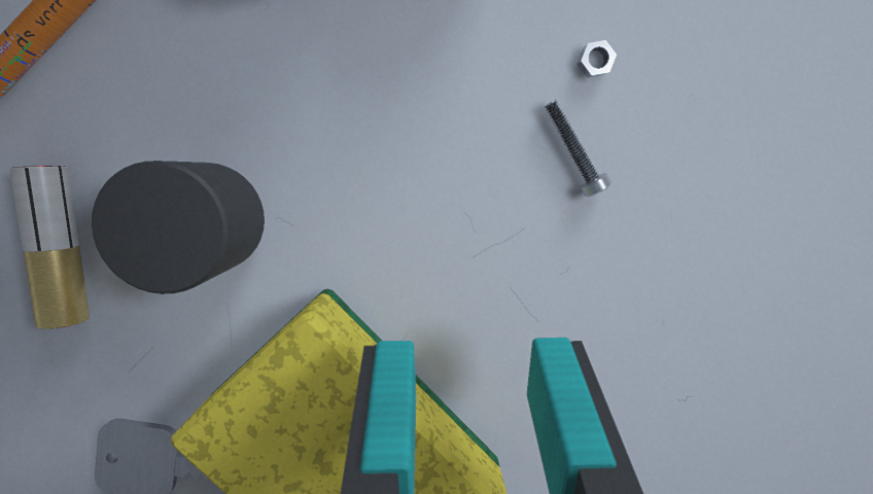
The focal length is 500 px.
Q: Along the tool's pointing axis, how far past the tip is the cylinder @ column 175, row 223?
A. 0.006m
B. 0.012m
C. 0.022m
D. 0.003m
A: C. 0.022m
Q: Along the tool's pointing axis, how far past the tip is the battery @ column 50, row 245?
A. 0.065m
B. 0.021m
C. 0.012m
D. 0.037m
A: D. 0.037m
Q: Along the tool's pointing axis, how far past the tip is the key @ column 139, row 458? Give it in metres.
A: 0.019m
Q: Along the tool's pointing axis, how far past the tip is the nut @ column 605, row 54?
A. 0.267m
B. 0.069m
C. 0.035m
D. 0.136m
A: B. 0.069m
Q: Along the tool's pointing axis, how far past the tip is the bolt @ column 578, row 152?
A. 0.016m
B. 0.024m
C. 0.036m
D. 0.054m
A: D. 0.054m
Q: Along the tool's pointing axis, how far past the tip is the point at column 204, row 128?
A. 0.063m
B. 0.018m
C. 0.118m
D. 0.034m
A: A. 0.063m
